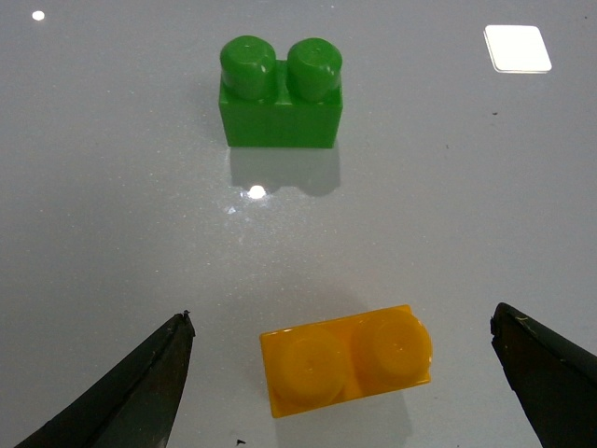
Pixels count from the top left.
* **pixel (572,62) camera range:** 0.275 m
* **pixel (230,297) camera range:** 0.195 m
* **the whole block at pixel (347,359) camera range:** 0.133 m
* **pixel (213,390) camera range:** 0.179 m
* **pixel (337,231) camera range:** 0.212 m
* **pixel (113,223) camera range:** 0.207 m
